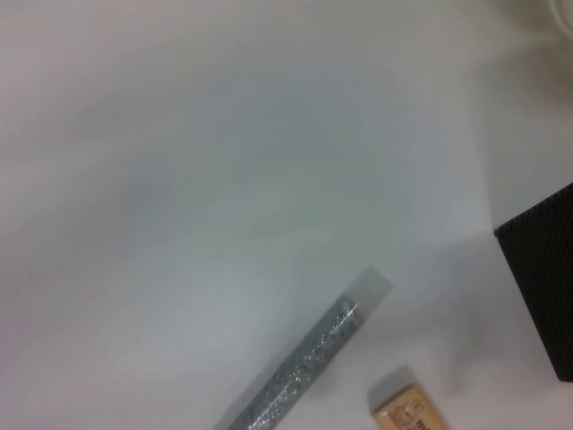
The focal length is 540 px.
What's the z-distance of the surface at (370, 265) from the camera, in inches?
9.6 inches.
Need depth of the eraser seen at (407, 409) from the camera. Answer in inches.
8.5 inches.
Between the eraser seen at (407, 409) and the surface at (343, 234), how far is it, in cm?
7.8 centimeters.
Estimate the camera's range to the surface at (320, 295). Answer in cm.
23.9 centimeters.
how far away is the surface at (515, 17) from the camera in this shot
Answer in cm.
27.5 centimeters.
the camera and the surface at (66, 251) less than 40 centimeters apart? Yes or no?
Yes.
